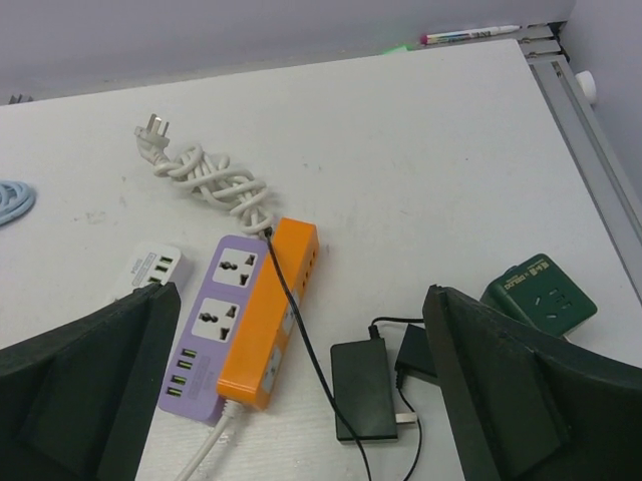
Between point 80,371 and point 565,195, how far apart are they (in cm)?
45.0

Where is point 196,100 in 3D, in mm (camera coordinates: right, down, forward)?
(-159, -178, 547)

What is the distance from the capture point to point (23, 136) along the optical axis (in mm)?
545

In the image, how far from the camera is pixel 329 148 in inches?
19.10

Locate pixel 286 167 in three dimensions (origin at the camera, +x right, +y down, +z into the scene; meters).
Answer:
(-0.038, -0.080, 0.477)

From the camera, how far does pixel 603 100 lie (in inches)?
19.72

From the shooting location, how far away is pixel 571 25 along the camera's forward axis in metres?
0.551

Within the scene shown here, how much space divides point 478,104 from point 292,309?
1.067ft

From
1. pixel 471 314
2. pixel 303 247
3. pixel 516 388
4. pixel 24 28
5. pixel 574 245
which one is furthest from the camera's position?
pixel 24 28

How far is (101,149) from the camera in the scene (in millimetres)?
519

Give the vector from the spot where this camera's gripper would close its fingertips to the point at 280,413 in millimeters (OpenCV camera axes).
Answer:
(-26, 121, 200)

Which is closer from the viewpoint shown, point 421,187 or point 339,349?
point 339,349

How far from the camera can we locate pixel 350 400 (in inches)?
12.61

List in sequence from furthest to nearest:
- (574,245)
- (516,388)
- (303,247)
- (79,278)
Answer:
(79,278) → (574,245) → (303,247) → (516,388)

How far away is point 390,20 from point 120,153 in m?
0.378

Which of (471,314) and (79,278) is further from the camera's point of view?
(79,278)

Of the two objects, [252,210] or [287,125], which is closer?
[252,210]

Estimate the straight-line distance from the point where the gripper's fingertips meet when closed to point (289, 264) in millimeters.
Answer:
215

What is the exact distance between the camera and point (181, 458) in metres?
0.338

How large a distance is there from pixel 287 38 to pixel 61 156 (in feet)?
1.059

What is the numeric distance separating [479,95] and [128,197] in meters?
0.415

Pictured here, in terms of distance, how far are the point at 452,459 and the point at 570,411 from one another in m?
0.290

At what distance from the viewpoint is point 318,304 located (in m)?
0.393

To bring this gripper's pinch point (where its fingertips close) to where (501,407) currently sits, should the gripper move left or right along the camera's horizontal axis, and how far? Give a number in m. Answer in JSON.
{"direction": "right", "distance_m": 0.046}

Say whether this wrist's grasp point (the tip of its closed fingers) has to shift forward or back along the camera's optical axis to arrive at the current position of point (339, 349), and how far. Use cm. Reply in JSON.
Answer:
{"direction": "forward", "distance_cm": 19.2}

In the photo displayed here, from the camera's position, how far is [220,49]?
579mm

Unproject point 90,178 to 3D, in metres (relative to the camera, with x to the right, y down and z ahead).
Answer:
(-0.268, -0.072, 0.496)
